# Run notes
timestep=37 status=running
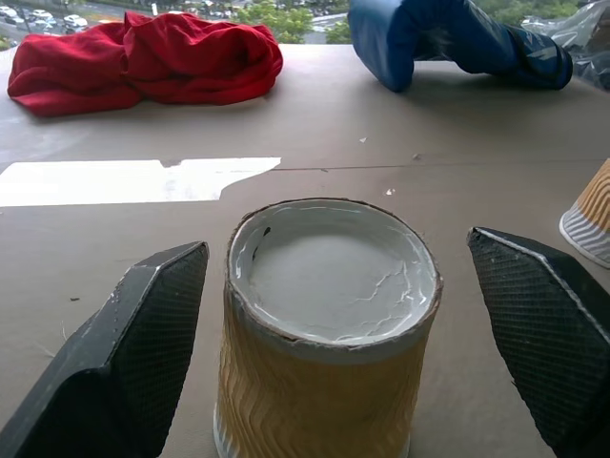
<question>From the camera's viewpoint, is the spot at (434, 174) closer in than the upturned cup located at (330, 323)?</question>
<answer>No</answer>
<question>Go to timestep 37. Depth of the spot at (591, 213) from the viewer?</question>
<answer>Roughly 22.2 cm</answer>
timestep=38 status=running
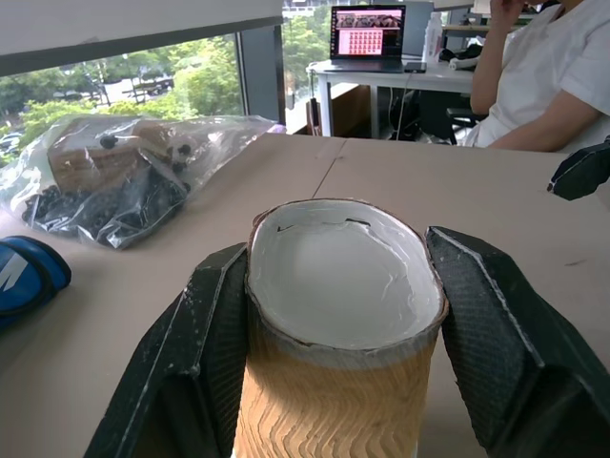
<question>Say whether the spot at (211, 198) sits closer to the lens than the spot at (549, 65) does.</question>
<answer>Yes</answer>
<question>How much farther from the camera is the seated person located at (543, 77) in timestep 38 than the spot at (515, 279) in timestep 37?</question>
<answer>77.7 cm</answer>
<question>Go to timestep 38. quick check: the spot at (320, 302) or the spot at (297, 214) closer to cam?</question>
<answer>The spot at (320, 302)</answer>
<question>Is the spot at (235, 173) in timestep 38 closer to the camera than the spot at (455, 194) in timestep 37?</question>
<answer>No</answer>
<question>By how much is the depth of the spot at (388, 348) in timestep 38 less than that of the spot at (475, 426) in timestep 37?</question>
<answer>4.8 cm</answer>
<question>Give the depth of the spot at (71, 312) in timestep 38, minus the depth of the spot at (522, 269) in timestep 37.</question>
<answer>23.0 cm</answer>
